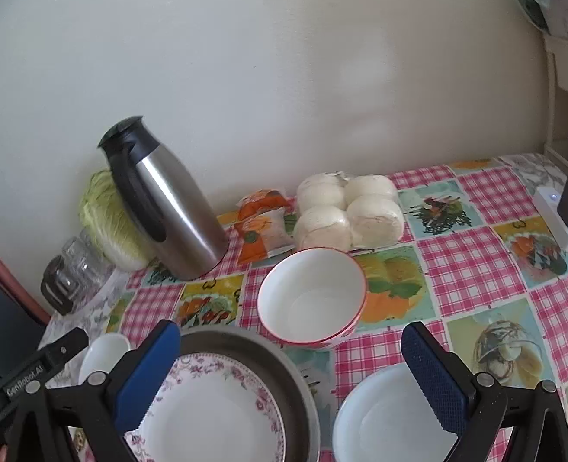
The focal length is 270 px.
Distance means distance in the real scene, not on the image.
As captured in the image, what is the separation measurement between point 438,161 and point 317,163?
25.5 cm

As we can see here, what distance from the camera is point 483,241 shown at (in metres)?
0.29

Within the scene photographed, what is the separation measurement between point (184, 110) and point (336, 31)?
30.8 centimetres

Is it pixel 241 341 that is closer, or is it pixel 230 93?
pixel 241 341

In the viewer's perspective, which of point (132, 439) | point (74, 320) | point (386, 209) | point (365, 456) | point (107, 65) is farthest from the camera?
point (74, 320)

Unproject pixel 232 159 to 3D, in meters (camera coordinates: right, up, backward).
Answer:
(-0.103, 0.141, -0.510)

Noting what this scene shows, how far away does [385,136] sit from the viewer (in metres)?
0.46

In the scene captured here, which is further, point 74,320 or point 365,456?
point 74,320

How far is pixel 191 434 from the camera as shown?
8.09 inches

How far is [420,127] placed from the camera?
1.430 ft

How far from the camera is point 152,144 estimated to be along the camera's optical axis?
0.34 meters

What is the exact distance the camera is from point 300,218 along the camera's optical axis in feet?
1.11

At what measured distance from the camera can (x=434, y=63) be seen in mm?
353

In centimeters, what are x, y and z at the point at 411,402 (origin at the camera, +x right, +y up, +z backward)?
(10.8, -14.3, -17.1)

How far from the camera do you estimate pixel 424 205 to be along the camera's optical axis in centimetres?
38.0

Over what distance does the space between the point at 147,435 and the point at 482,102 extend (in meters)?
0.76

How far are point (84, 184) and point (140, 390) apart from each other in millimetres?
694
